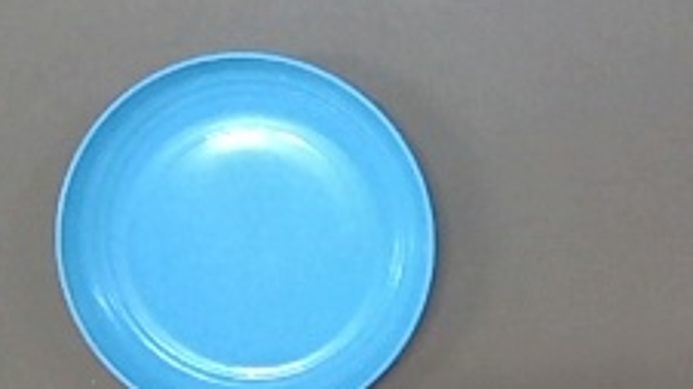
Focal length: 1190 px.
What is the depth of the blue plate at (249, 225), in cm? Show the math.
Physical size ≈ 19.7 cm
Opposite edges: (59, 241), (433, 241)
Size in pixels = 433 - 59 = 374 px
Depth = focal length × physical size / size in pixels = 1190 × 19.7 / 374 = 62.7 cm
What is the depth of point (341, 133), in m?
0.63
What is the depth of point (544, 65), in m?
0.63
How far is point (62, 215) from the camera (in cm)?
62.1
